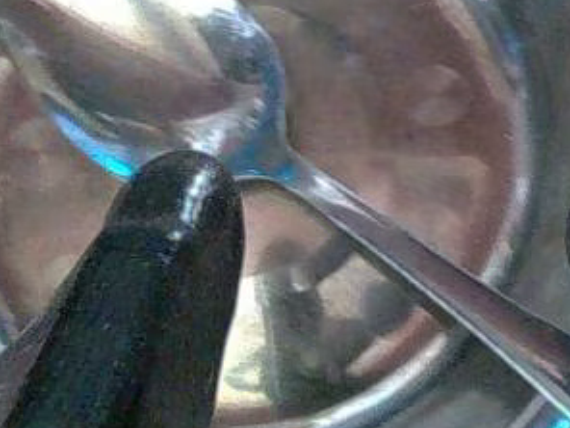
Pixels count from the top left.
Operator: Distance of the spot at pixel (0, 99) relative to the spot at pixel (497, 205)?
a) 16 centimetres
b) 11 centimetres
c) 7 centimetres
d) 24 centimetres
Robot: b
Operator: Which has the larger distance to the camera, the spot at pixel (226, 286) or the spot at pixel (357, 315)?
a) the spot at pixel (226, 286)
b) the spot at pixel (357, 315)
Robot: b
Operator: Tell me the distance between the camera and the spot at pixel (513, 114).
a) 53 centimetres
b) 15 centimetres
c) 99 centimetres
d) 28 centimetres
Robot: b
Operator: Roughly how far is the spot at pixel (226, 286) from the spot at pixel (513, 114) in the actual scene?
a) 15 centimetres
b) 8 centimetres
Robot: b
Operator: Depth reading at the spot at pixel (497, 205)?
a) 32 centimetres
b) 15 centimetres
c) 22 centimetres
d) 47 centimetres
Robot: b
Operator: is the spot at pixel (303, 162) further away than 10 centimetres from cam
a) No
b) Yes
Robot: b
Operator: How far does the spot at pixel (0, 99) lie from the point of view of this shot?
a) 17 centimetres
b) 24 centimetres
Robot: a
